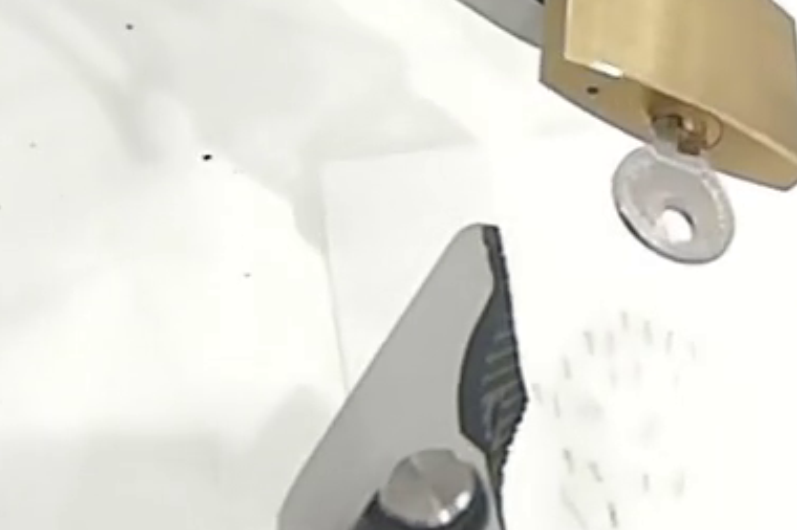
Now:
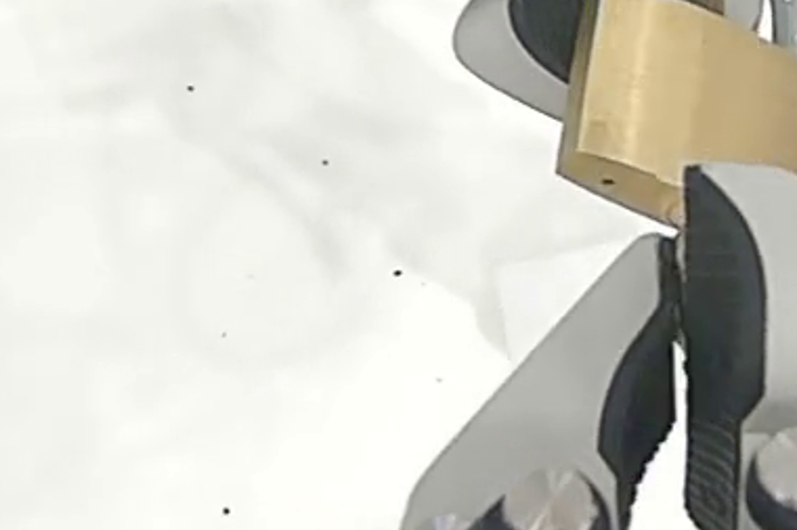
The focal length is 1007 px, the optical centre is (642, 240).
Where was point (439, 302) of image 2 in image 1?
[252, 195]
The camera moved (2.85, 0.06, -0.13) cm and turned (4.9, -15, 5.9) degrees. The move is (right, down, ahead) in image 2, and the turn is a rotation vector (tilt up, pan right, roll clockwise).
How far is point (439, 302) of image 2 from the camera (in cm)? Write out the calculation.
Match in image 1: (252, 195)
Lens distortion: too large to triangulate
Estimated depth ~ 33.1 cm
